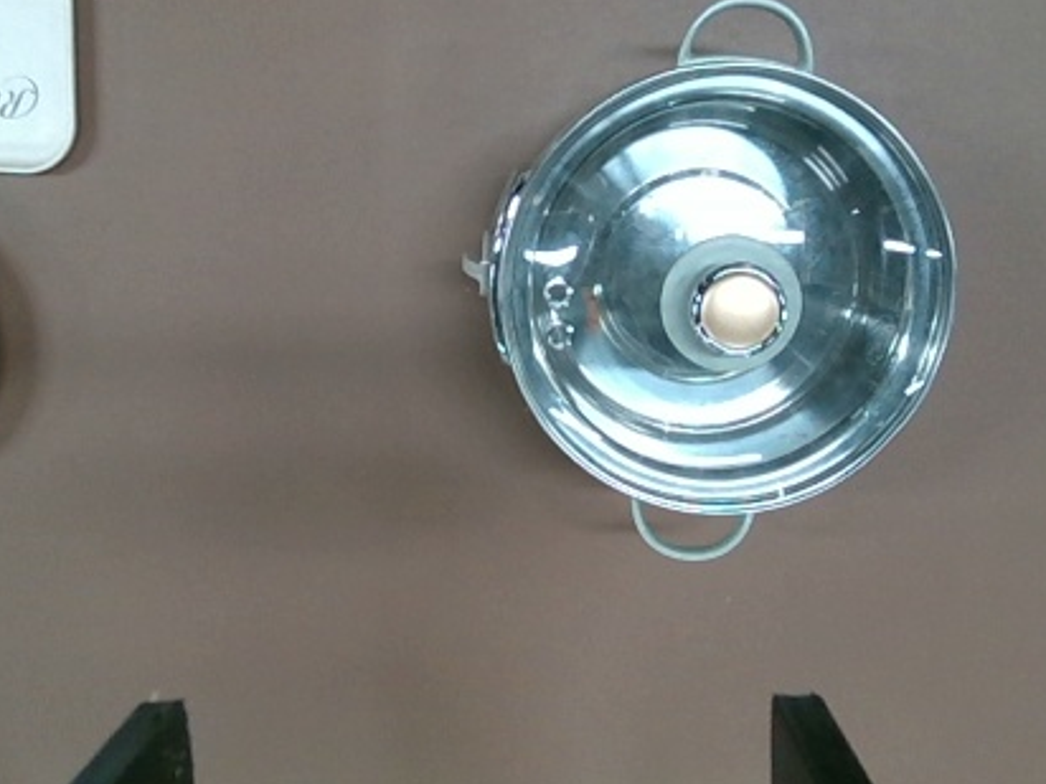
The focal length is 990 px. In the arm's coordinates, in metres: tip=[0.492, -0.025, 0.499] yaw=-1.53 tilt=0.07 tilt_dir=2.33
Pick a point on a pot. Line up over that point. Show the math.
Pot: pixel (724, 315)
Where the gripper would land: (557, 351)
Offset right in the image ~ 0.083 m
Offset up in the image ~ 0.027 m
Image right, in the arm's axes = (cos(yaw), sin(yaw)) = (cos(-1.53), sin(-1.53)) = (0.041, -0.999)
Image up, in the arm's axes = (-sin(yaw), cos(yaw)) = (0.999, 0.041)
Move = offset right * image right + offset up * image up = 0.083 * (0.041, -0.999) + 0.027 * (0.999, 0.041) = (0.030, -0.082) m
New position = tip + move = (0.492, -0.025) + (0.030, -0.082) = (0.522, -0.107) m
Distance to move = sqrt(0.030**2 + (-0.082)**2) = 0.087 m
Already lined up (within 0.02 m)? 0.087 >= 0.02, so no
